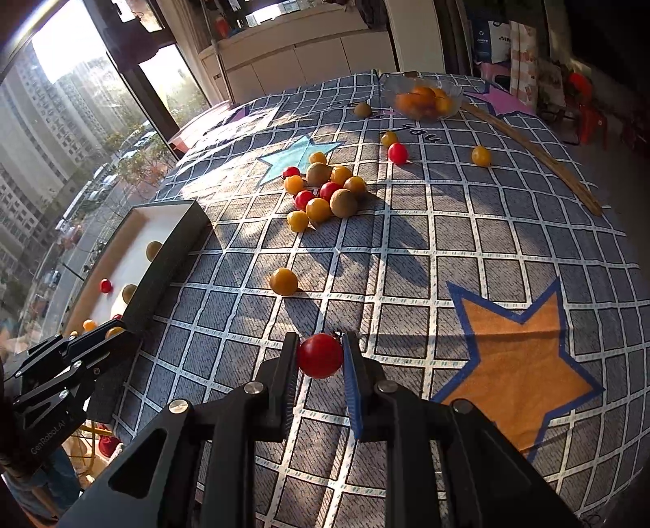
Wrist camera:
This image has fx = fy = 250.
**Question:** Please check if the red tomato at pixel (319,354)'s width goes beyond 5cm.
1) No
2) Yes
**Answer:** 1)

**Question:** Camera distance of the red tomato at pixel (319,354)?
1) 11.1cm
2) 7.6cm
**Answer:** 1)

